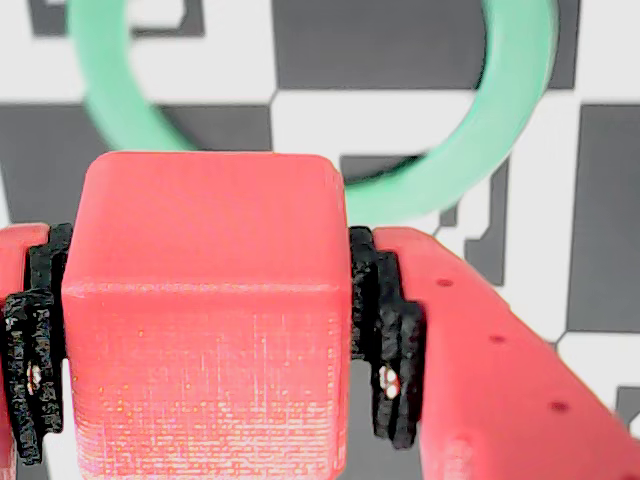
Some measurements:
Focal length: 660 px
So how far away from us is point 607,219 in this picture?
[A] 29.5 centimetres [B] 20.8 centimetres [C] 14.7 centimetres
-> [B]
